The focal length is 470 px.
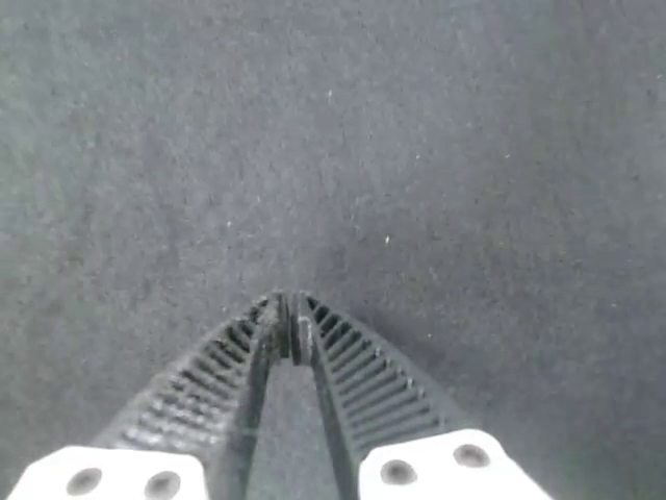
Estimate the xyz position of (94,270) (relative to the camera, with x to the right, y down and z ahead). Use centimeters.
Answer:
(-6.9, 0.8, 14.1)

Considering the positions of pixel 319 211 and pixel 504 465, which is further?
pixel 319 211

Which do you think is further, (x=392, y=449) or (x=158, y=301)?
(x=158, y=301)

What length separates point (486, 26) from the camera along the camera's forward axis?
0.142 metres

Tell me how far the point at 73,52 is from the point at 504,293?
0.148m

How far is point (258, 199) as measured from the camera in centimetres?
14.1

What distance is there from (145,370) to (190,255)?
0.118ft

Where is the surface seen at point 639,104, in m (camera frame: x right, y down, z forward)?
(0.092, -0.041, 0.140)

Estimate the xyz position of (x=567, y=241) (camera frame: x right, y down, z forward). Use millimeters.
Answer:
(70, 0, 139)

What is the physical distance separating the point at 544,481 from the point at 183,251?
0.406 feet

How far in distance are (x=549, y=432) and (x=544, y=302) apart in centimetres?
3.7

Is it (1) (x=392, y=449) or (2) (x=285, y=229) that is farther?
(2) (x=285, y=229)

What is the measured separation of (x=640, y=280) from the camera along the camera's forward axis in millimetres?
138

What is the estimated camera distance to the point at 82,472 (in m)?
0.072

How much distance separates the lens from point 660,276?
0.138 meters

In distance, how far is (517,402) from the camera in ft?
0.449

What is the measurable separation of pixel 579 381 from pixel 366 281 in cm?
6.7

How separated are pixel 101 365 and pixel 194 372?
6.2cm

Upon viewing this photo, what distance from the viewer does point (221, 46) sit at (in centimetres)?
14.4

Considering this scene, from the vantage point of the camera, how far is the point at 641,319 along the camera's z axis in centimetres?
13.7

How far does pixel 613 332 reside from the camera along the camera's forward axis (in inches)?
5.40
